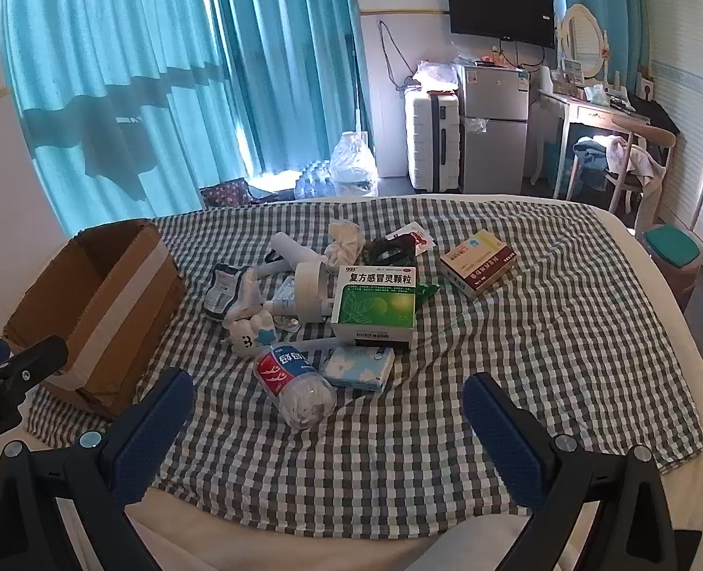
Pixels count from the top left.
Question: distance from the red-and-blue label @ [286, 366] to the small fridge @ [493, 131]? Use m. Reply in plain English.
Answer: My estimate is 1.763 m.

Question: distance from the white tape roll @ [308, 288] to the red-and-yellow box @ [477, 262]? Use m. Reply in plain English.
Answer: My estimate is 0.247 m.

Question: distance from the open cardboard box @ [104, 304] to the green-and-white medicine box @ [375, 307]? Use m. Reply in plain English.
Answer: My estimate is 0.335 m.

Question: distance from the white suitcase @ [433, 141] to the spot at pixel [289, 399]? Use m. Reply in plain English.
Answer: My estimate is 1.686 m.

